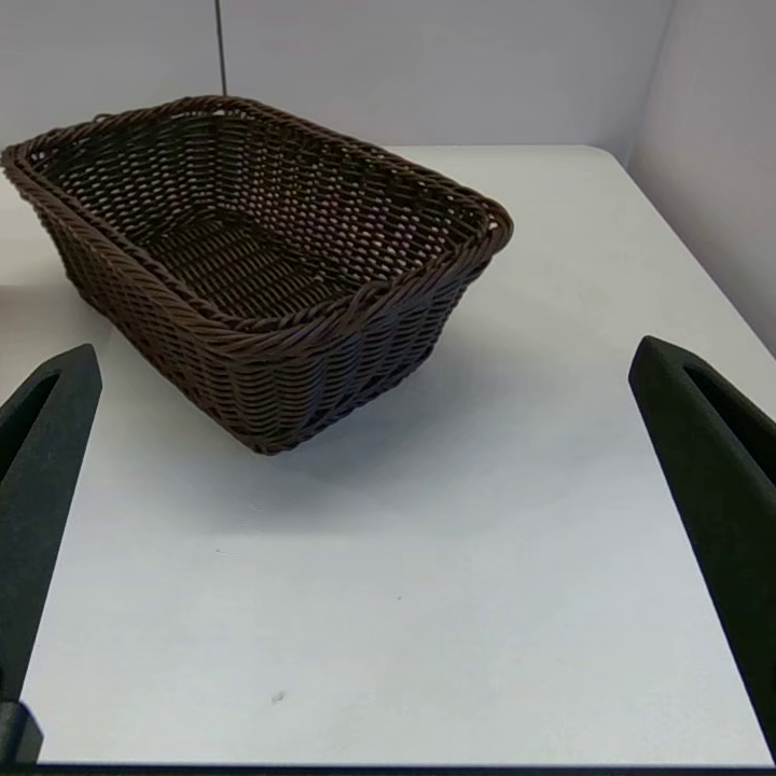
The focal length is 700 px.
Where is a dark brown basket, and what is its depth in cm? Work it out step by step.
Location: (277, 254)
Edge pixels: (137, 347), (320, 127)
Span in pixels = sqrt((320 - 137)^2 + (347 - 127)^2) = 286 px
Physical span ≈ 19.5 cm
Depth = focal length * physical span / span in pixels = 700 * 19.5 / 286 = 47.7 cm
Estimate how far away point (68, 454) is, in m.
0.11
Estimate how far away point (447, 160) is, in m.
0.69
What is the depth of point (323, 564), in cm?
33.1
